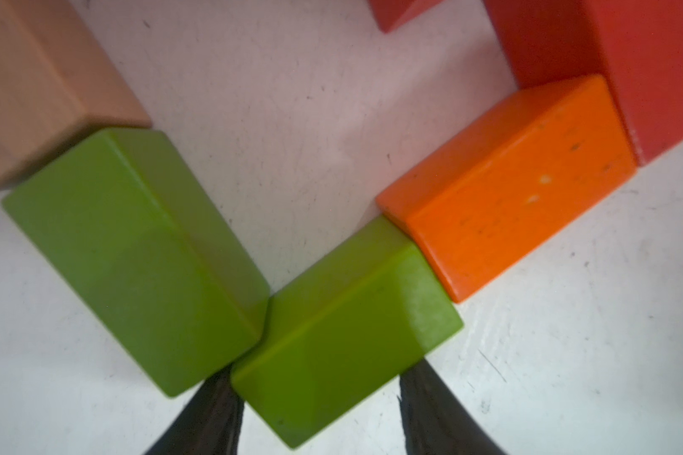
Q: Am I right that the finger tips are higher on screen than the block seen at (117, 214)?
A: No.
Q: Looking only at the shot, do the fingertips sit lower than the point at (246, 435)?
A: No.
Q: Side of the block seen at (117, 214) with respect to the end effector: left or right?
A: Left, as far as I can tell.
